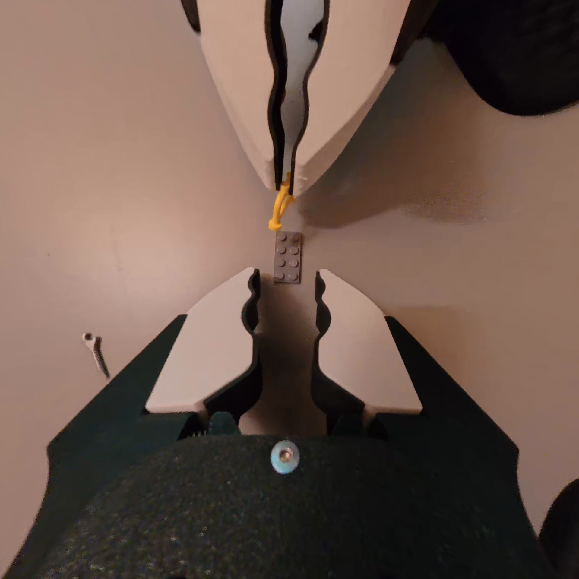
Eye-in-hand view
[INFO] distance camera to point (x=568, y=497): 0.148 meters.
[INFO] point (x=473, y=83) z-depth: 0.163 meters.
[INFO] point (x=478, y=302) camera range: 0.158 meters.
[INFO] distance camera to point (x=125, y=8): 0.158 meters.
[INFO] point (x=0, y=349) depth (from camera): 0.143 meters.
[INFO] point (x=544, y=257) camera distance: 0.161 meters.
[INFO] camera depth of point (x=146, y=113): 0.155 meters.
